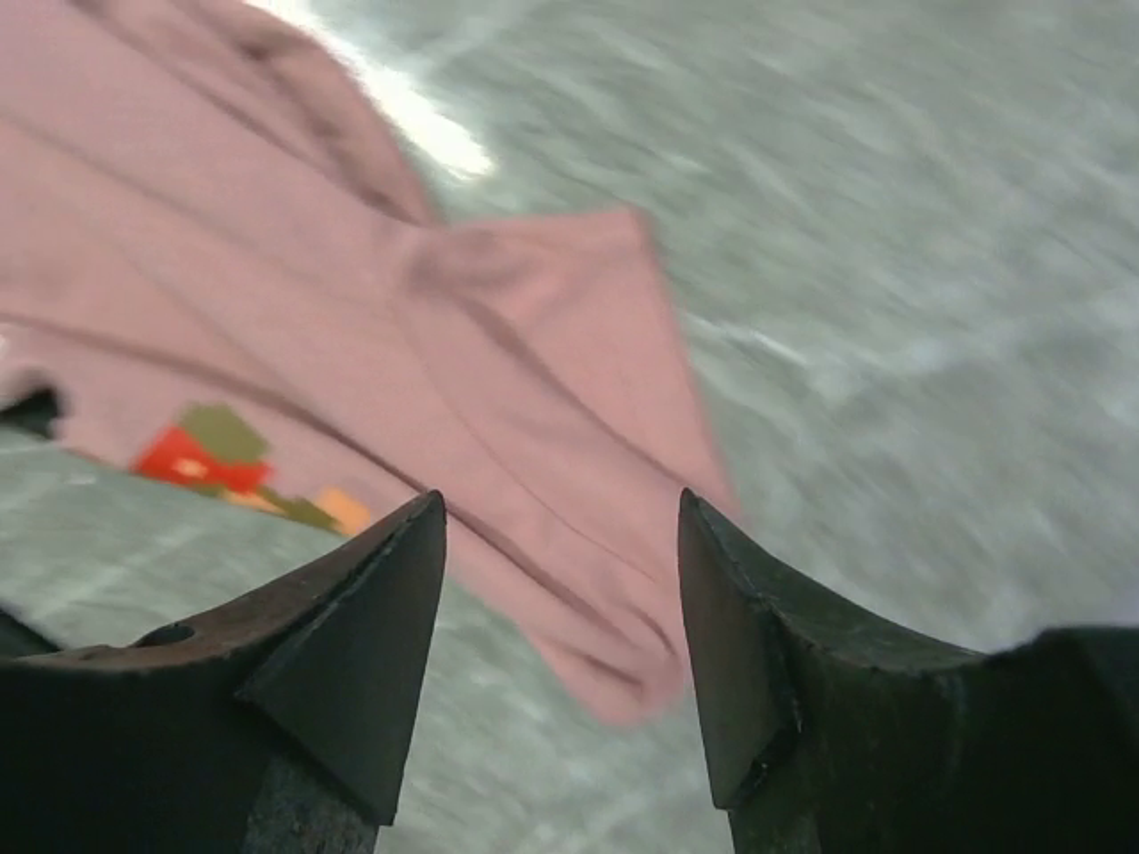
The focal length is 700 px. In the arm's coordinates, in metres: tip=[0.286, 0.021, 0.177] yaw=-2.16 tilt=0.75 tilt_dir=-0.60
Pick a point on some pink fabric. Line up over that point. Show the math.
Pink fabric: pixel (223, 239)
Spot straight below the gripper: (573, 417)
Offset right in the picture ≈ -0.152 m
Offset up in the picture ≈ 0.079 m
Picture right, in the arm's axes = (cos(yaw), sin(yaw)) = (cos(-2.16), sin(-2.16)) = (-0.556, -0.831)
Picture up, in the arm's axes = (-sin(yaw), cos(yaw)) = (0.831, -0.556)
Move = offset right * picture right + offset up * picture up = -0.152 * (-0.556, -0.831) + 0.079 * (0.831, -0.556) = (0.150, 0.082) m
Goal = tip + move = (0.286, 0.021) + (0.150, 0.082) = (0.436, 0.103) m
Distance to move = sqrt(0.150^2 + 0.082^2) = 0.171 m
Lined up already (within 0.02 m)? 0.171 >= 0.02, so no
